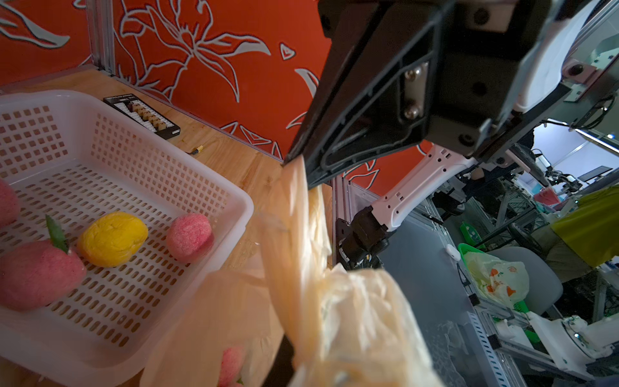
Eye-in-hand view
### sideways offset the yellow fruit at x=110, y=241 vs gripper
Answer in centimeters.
26 left

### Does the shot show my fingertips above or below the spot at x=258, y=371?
above

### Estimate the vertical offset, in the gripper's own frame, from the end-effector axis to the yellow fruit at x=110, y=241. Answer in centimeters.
9 down

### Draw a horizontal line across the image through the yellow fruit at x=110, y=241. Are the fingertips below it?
yes

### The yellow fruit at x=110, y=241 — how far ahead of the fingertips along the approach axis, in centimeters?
15

